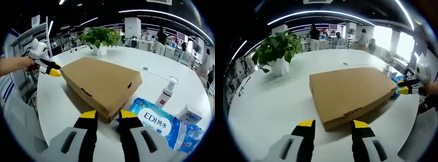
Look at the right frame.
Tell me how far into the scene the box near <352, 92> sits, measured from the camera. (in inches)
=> around 6.4in
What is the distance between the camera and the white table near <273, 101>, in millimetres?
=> around 228mm
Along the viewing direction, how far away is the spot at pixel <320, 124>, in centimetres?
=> around 18.7cm
